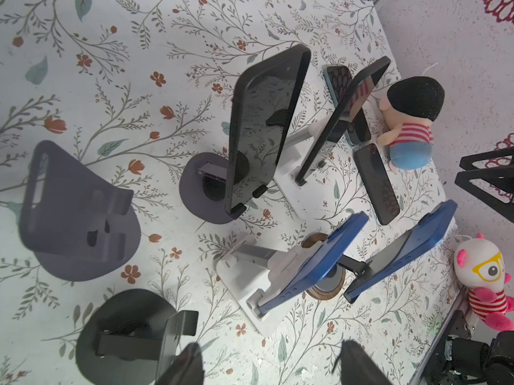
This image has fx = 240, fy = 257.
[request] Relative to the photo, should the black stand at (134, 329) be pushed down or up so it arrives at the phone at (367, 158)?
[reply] up
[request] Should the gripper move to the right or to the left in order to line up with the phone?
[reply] right
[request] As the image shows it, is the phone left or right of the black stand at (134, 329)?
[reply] right
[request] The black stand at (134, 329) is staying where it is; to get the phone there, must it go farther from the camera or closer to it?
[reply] closer
